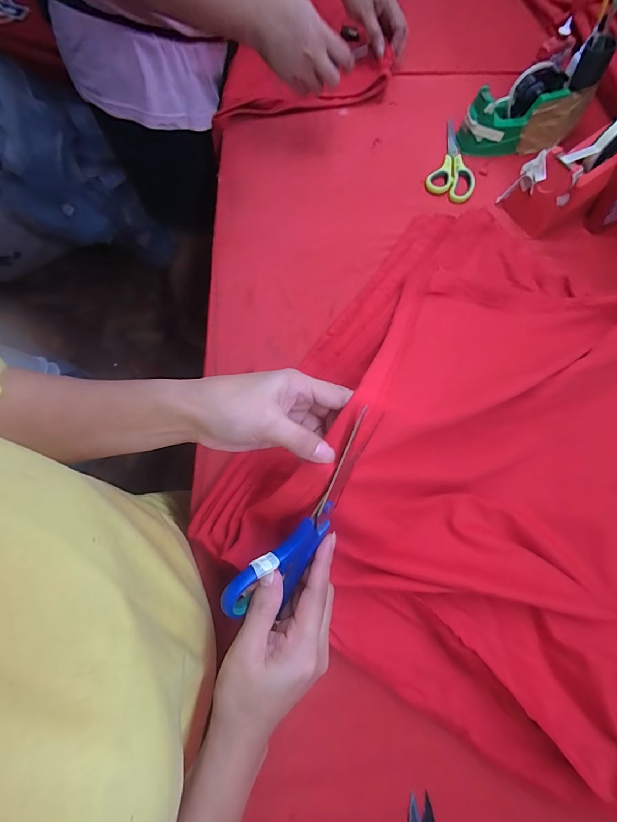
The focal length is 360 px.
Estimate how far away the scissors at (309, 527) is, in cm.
26.3
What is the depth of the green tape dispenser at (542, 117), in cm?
56.1
